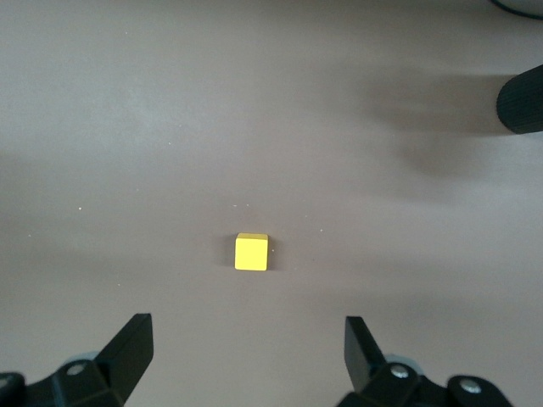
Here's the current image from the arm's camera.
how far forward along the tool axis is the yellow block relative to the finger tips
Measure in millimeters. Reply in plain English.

345 mm or so.

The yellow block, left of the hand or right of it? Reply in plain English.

Left, as far as I can tell.

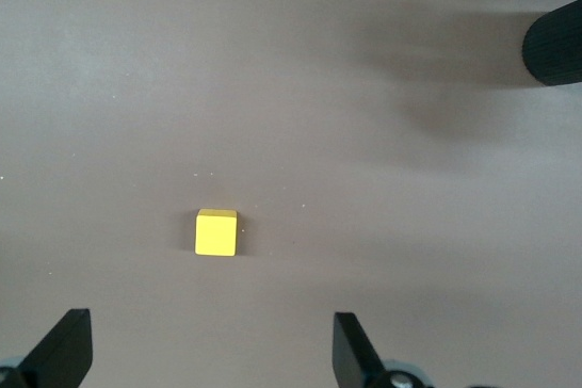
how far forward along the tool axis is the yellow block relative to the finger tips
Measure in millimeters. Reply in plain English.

348 mm or so.

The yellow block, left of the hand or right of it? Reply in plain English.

Left, as far as I can tell.

